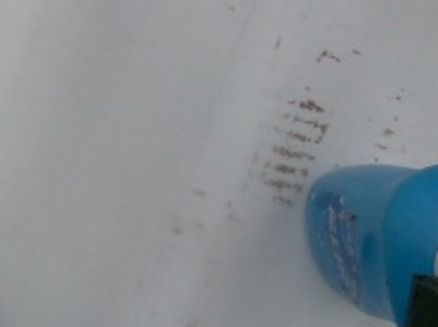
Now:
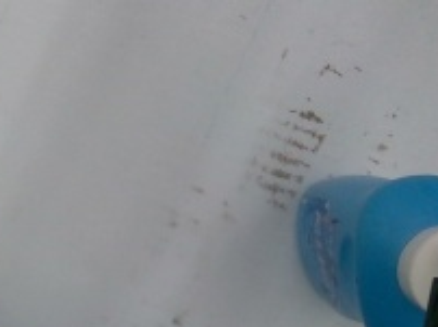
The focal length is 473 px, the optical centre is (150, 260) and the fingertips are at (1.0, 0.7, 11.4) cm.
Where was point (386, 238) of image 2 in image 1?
[418, 234]
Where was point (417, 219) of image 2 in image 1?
out of view
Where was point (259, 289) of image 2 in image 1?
[272, 290]
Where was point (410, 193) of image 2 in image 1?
out of view
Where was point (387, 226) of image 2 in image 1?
[418, 221]
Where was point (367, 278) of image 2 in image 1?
[399, 277]
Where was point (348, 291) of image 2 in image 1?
[373, 289]
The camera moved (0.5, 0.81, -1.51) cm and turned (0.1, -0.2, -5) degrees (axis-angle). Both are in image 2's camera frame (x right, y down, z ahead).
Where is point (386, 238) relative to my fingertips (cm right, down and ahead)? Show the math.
Same point in image 1: (418, 234)
Lens distortion: small
Without the rotation = (418, 234) rotated by (-0.1, 0.2, 5) degrees = (421, 258)
Disparity in x = 421 - 386 = 35 px
Pixels from centre = 421 - 150 = 271 px
Depth = (focal length * move right - pixels from centre * move ahead) / disparity = (473 * 0.5 - 271 * (-1.51)) / 35 = (236.5 - (-409.21)) / 35 = 645.71 / 35 = 18.4 cm
Right of the camera = (x - centre x) * depth / focal length = (386 - 150) * 18.4 / 473 = 9.2 cm
Down from the camera = (y - centre y) * depth / focal length = (238 - 260) * 18.4 / 473 = -0.9 cm
Offset = (right, down, depth) - fingertips = (9.2, -0.9, 18.4) - (1.0, 0.7, 11.4) = (8.2, -1.6, 7.0) cm
Between the fingers? no
